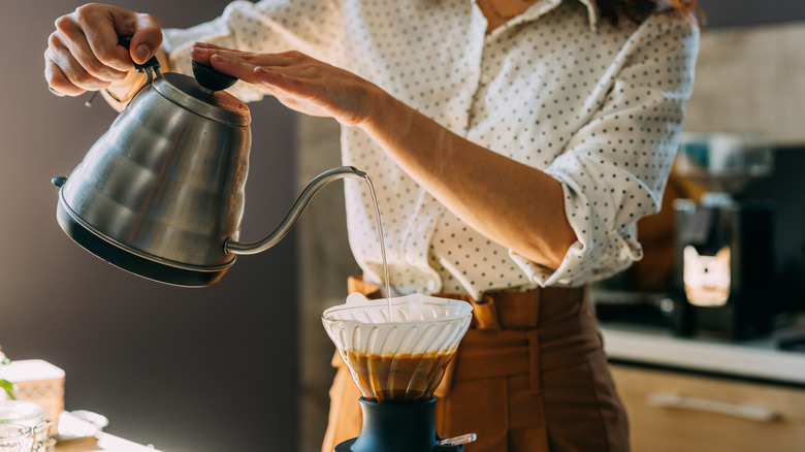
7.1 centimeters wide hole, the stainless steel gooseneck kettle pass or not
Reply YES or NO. NO
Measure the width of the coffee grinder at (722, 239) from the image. 15.9 centimeters
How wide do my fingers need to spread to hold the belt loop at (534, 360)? 1.0 centimeters
